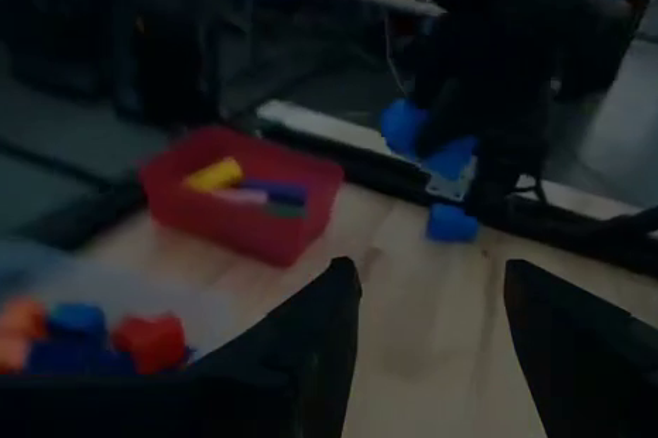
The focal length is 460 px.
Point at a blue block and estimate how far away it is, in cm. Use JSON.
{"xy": [453, 226], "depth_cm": 54.5}
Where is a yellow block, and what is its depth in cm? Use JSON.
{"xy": [218, 177], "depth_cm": 51.6}
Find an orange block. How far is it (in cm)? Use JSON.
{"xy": [4, 355], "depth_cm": 29.7}
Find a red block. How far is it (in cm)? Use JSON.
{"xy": [148, 339], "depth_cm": 30.4}
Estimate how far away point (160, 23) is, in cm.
224.3
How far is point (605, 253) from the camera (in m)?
0.580
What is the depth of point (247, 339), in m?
0.066
